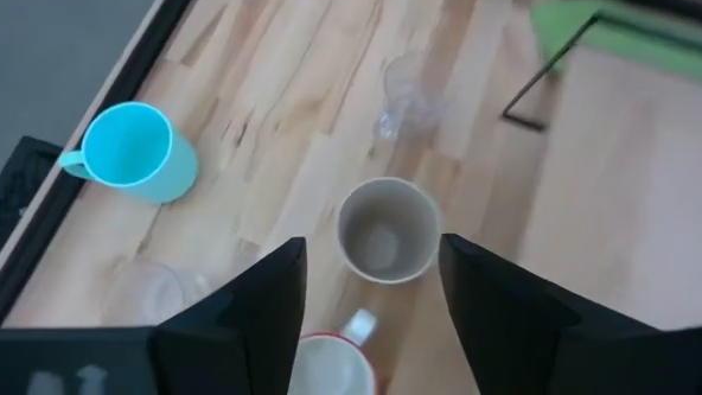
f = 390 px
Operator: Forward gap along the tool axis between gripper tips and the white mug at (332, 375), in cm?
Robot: 13.4
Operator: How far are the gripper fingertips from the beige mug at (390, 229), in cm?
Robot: 32.4
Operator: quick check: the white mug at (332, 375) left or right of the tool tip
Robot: left
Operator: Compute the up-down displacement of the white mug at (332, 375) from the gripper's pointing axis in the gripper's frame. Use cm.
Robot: down by 18.7
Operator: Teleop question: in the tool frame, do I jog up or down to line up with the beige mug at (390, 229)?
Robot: down
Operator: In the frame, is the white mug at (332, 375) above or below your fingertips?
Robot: below
